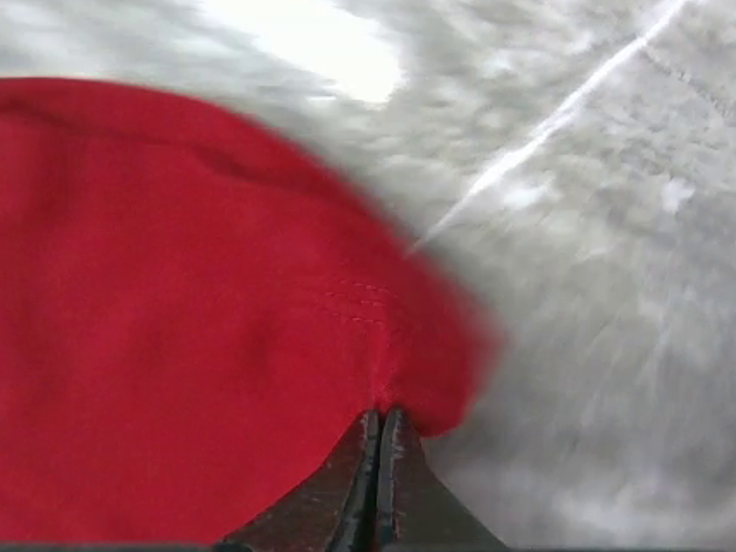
the red cloth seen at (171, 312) left-right offset from the fingertips: Left 6.5 centimetres
the red cloth approach-axis distance ahead of gripper: 5.4 centimetres
